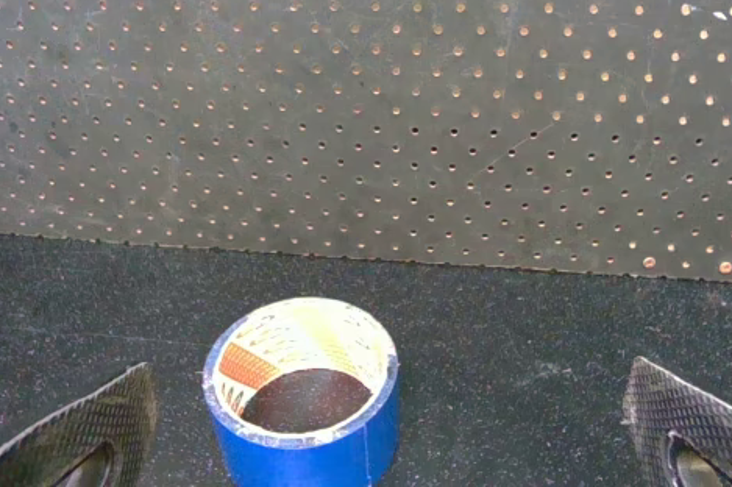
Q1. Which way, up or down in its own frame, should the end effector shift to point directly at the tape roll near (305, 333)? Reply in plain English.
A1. To aim directly at the tape roll near (305, 333), the end effector must shift, in its own frame, down.

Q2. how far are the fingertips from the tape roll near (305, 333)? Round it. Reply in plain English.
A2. The tape roll near (305, 333) is located 19cm from the end effector's fingertips.

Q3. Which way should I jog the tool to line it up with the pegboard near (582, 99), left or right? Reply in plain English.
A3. Relative to the end effector, the pegboard near (582, 99) falls on the right.

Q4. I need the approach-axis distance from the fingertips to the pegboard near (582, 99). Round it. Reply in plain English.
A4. In the pointing direction, the distance still to close between the jaws and the pegboard near (582, 99) is 24cm.

